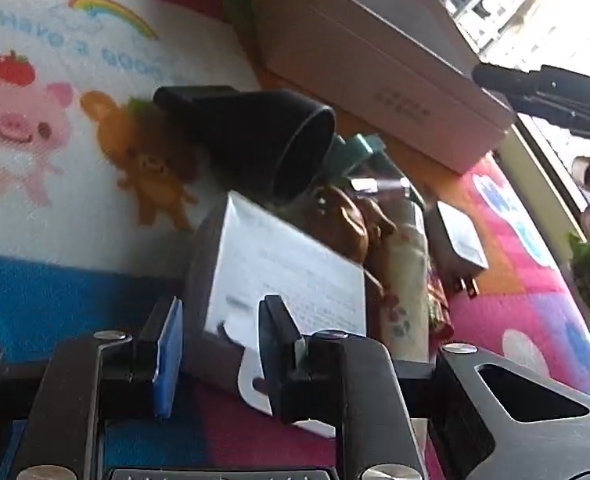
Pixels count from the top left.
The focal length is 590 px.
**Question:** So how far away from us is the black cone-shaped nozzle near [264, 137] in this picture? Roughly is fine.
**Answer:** about 0.24 metres

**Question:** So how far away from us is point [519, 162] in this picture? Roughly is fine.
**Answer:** about 2.24 metres

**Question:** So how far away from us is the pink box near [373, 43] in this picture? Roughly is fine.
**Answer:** about 0.35 metres

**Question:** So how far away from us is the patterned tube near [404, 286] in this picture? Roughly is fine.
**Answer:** about 0.24 metres

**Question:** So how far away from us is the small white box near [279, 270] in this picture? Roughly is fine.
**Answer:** about 0.19 metres

